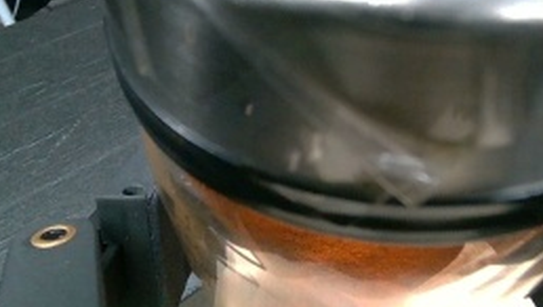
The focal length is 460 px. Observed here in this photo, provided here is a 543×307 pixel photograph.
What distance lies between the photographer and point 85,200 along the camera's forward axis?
0.17 m

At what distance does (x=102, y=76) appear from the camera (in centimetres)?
22.5

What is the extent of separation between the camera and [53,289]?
0.06m

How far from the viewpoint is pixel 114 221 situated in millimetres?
76

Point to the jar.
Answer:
(384, 83)

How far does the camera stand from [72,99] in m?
0.21

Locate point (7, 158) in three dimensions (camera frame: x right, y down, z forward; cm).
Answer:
(-10.4, 0.2, 18.9)

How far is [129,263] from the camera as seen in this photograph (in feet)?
0.26

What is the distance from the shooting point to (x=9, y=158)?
18.9cm

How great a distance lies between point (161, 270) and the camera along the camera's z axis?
0.257 ft

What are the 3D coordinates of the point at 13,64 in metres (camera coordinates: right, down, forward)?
(-0.131, -0.046, 0.239)

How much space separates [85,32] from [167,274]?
217mm
